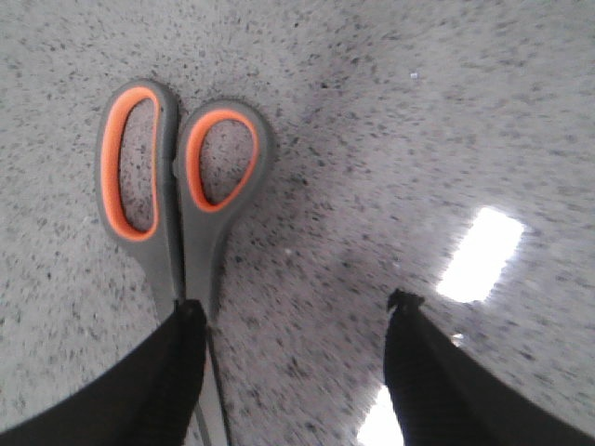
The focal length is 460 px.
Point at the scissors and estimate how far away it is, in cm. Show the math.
Pixel: (178, 253)
Edges: (95, 186), (234, 219)
Apparent size = √((234 - 95)² + (219 - 186)²) = 143 px
Physical size ≈ 6.4 cm
Depth = focal length × physical size / apparent size = 460 × 6.4 / 143 = 20.6 cm
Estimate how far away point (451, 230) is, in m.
0.18
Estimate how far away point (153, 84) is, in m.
0.20
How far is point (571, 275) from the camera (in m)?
0.18
